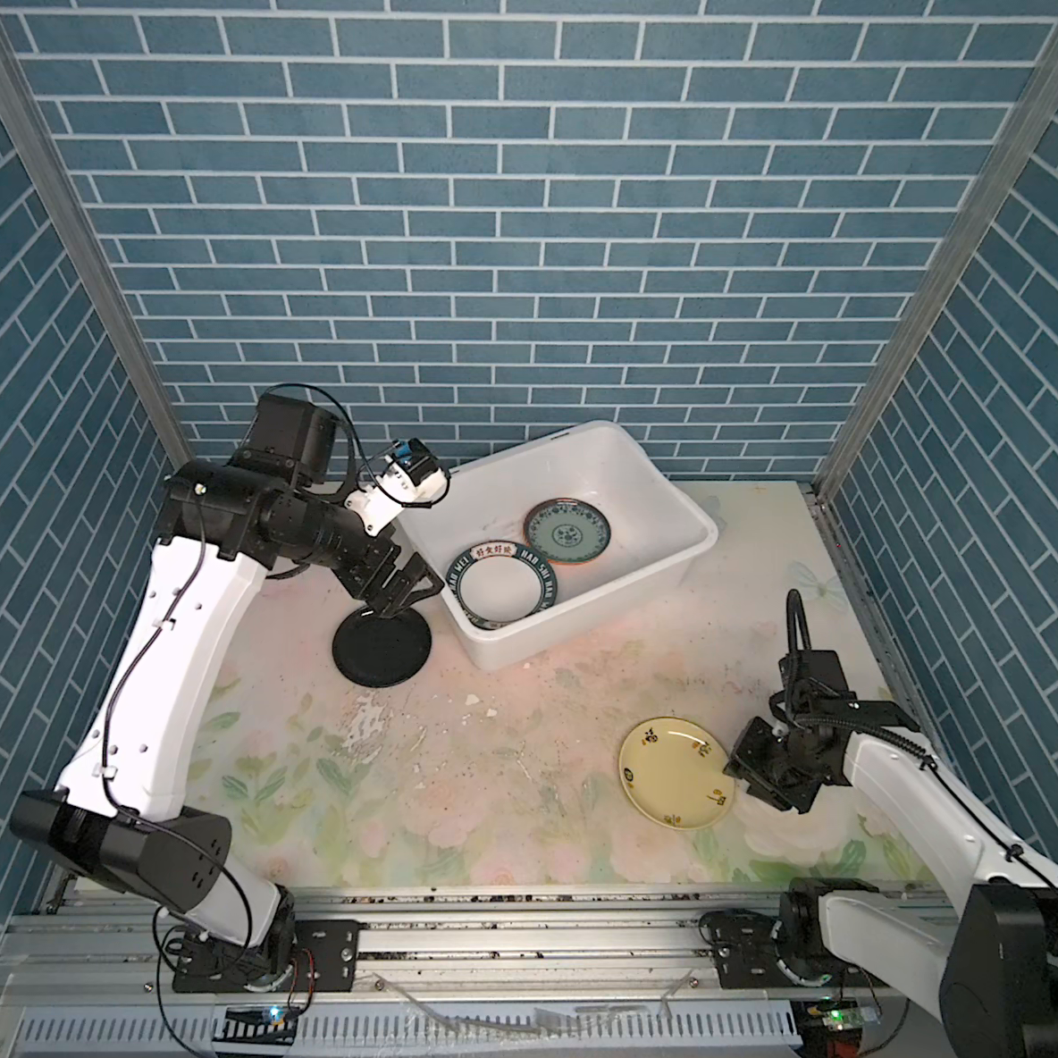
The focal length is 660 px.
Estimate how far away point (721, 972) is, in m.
0.737
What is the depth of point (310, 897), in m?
0.812
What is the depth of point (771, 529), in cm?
119.6
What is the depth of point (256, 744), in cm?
91.5
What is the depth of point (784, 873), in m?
0.813
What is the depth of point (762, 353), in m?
1.060
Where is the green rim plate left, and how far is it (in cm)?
(498, 585), 106.8 cm
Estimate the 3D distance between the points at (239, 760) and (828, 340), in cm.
108.9
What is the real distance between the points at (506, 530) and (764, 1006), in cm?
74.2
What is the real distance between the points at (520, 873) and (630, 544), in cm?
57.2
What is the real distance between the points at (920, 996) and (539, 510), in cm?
82.2
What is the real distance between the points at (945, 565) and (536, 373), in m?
0.675
